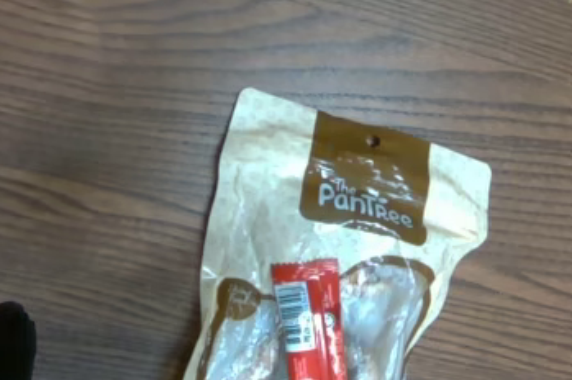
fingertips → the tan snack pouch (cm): 18.2
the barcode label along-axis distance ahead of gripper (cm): 13.4
